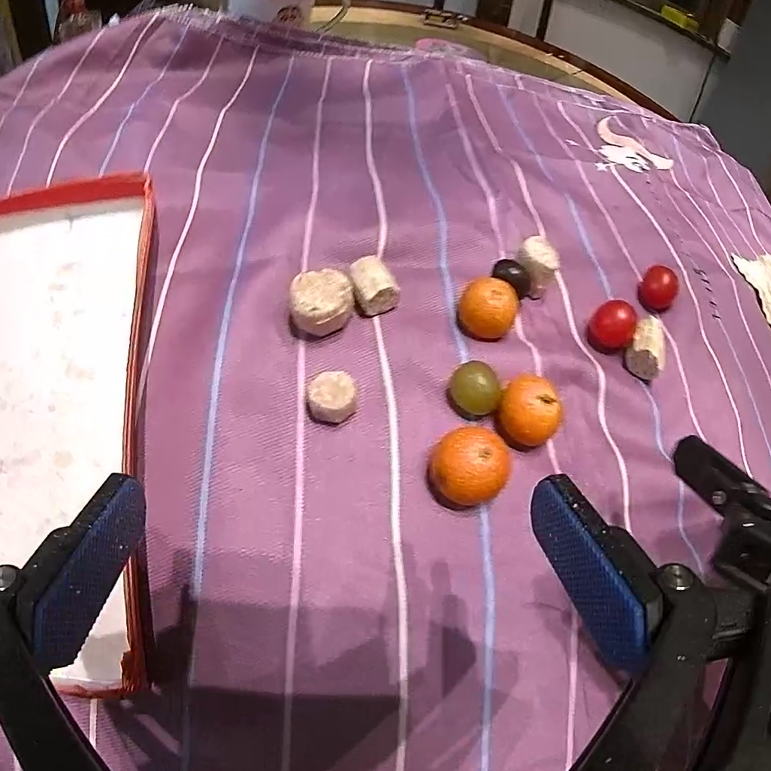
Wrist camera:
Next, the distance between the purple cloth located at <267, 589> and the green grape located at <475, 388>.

135 mm.

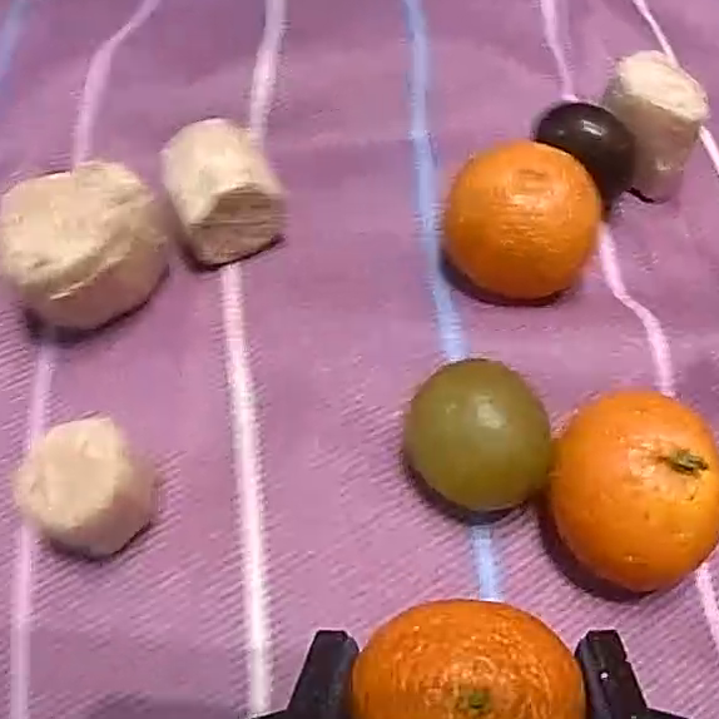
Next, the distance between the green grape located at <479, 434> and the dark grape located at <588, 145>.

81 mm.

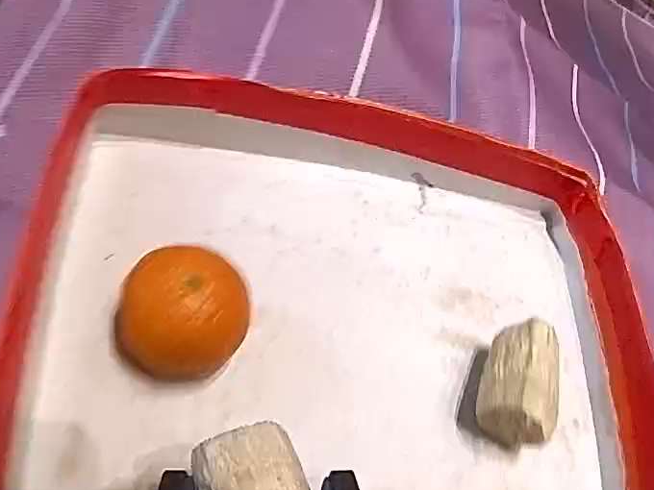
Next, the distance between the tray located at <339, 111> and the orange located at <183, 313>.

101 mm.

